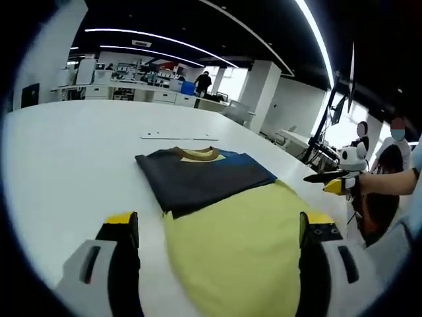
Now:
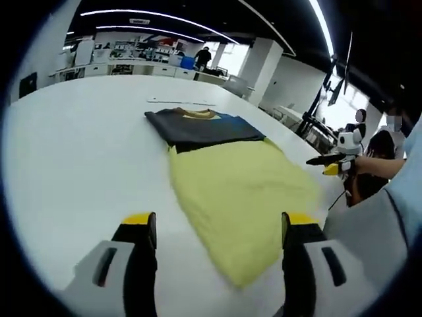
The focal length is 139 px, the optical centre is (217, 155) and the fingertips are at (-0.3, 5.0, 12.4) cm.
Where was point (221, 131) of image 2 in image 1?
[226, 178]
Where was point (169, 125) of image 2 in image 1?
[163, 178]
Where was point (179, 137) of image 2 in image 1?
[176, 197]
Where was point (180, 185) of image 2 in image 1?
[181, 267]
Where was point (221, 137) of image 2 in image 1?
[226, 188]
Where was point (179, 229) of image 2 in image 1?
out of view
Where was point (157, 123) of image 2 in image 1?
[150, 173]
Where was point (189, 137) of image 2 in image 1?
[188, 194]
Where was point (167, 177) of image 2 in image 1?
[164, 253]
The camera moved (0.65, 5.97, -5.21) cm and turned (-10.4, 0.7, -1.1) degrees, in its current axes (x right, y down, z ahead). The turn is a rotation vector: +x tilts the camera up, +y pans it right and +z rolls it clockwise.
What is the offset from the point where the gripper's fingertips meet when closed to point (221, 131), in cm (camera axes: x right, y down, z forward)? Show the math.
Match in image 1: (226, 178)
Lens distortion: small
Without the rotation = (226, 178) rotated by (10.4, -0.7, 1.1) degrees = (224, 153)
Parallax in y = 153 - 131 = 22 px
Pixels from centre = 153 - 155 = -2 px
Depth = (focal length * move down - pixels from centre * move ahead) / parallax = (139 * 5.97 - (-2) * (-5.21)) / 22 = (829.83 - 10.42) / 22 = 819.41 / 22 = 37.2 cm
Right of the camera: about 0.9 cm
Down from the camera: about -6.5 cm
From the fingertips = (right, down, depth) - fingertips = (0.9, -6.5, 37.2) - (-0.3, 5.0, 12.4) = (1.2, -11.5, 24.8) cm
Between the fingers? no
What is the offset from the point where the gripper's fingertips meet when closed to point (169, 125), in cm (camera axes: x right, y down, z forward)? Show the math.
Match in image 1: (163, 178)
Lens distortion: small
Without the rotation = (163, 178) rotated by (10.4, -0.7, 1.1) degrees = (162, 152)
Parallax in y = 152 - 125 = 27 px
Pixels from centre = 152 - 155 = -3 px
Depth = (focal length * move down - pixels from centre * move ahead) / parallax = (139 * 5.97 - (-3) * (-5.21)) / 27 = (829.83 - 15.63) / 27 = 814.2 / 27 = 30.2 cm
Right of the camera: about -11.2 cm
Down from the camera: about -6.7 cm
From the fingertips = (right, down, depth) - fingertips = (-11.2, -6.7, 30.2) - (-0.3, 5.0, 12.4) = (-10.9, -11.7, 17.8) cm
Between the fingers? no
